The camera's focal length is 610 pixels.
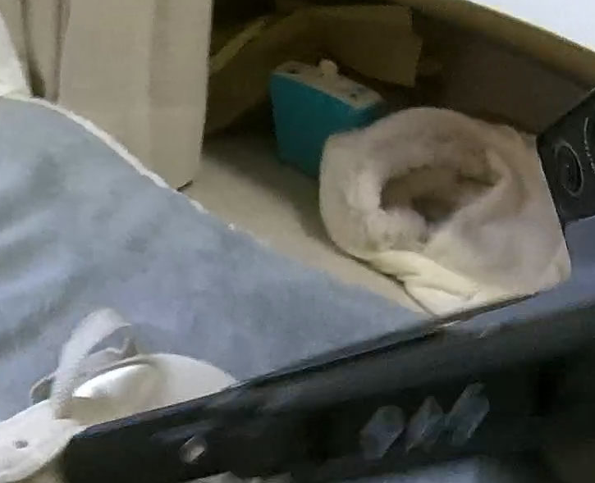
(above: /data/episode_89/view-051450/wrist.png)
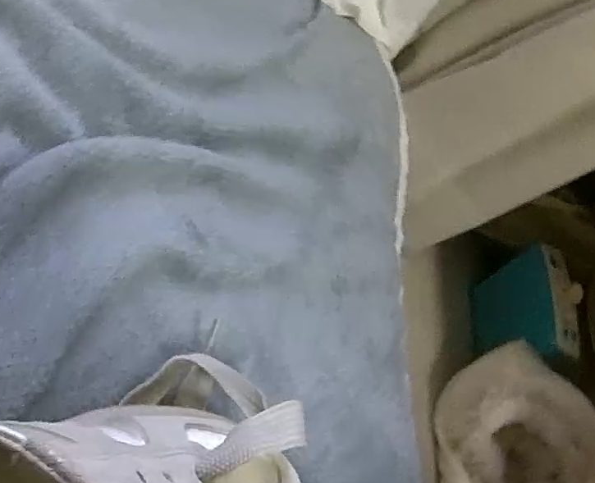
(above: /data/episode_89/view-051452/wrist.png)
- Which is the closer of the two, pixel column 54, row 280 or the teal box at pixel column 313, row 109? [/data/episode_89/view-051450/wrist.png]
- That would be pixel column 54, row 280.
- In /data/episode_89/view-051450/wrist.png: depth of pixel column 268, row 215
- About 66.6 cm from the camera.
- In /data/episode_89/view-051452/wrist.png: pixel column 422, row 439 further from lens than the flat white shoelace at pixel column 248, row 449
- yes
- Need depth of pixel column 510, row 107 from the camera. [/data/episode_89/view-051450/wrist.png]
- It's about 83.2 cm away.
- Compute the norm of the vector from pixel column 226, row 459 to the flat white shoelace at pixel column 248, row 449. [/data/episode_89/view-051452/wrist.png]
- 0.9 cm
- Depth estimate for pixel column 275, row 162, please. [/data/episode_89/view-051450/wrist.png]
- 84.8 cm or so.
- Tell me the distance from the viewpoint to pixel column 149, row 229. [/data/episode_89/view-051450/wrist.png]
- The depth is 42.5 cm.
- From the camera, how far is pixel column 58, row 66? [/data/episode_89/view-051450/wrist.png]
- The camera is 53.7 cm from pixel column 58, row 66.
